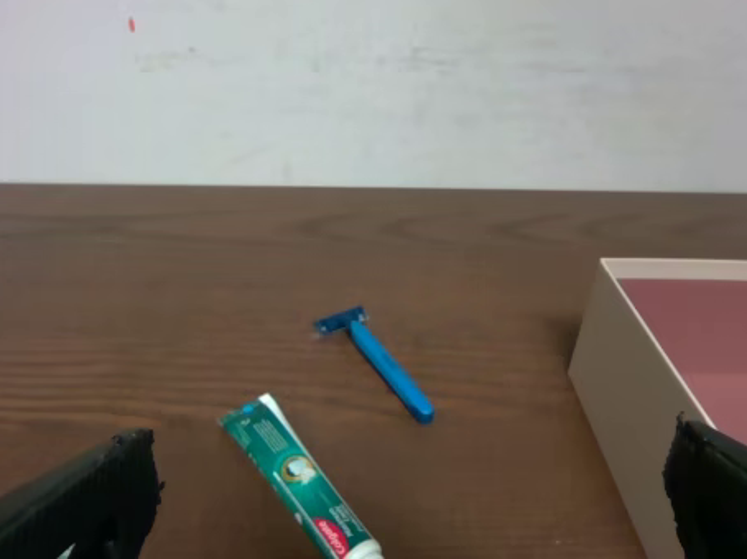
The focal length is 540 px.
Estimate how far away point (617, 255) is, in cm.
51.3
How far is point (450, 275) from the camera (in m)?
0.469
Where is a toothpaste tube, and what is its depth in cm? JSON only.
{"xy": [257, 426], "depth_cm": 29.8}
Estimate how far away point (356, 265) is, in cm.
47.5
